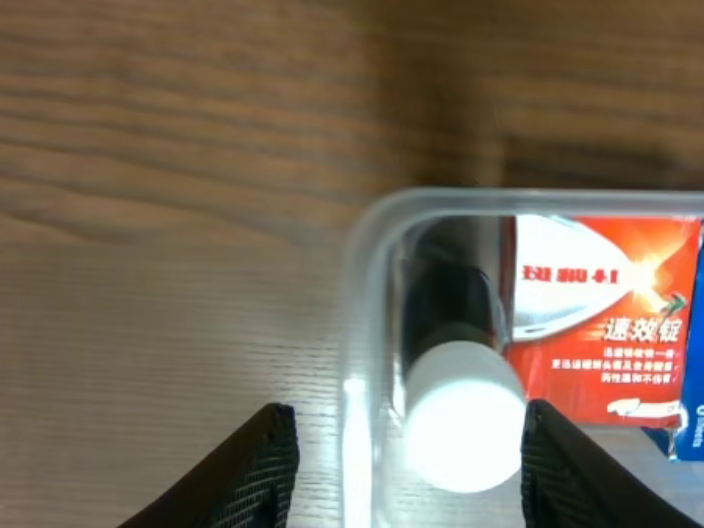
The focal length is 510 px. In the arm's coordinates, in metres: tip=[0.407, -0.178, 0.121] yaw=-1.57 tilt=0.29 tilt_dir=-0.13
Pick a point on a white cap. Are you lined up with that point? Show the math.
White cap: pixel (465, 403)
Spot straight below the gripper: (380, 275)
Error right in the picture ~ 0.018 m
Error up in the picture ~ -0.006 m
Picture right, in the arm's axes = (cos(yaw), sin(yaw)) = (cos(-1.57), sin(-1.57)) = (0.001, -1.000)
Picture up, in the arm's axes = (-sin(yaw), cos(yaw)) = (1.000, 0.001)
Move = error right * picture right + error up * picture up = 0.018 * (0.001, -1.000) + (-0.006) * (1.000, 0.001) = (-0.006, -0.018) m
New position = tip + move = (0.407, -0.178) + (-0.006, -0.018) = (0.401, -0.196) m
Distance to move = sqrt((-0.006)**2 + (-0.018)**2) = 0.019 m
Lined up (within 0.02 m)? 0.019 < 0.02, so yes
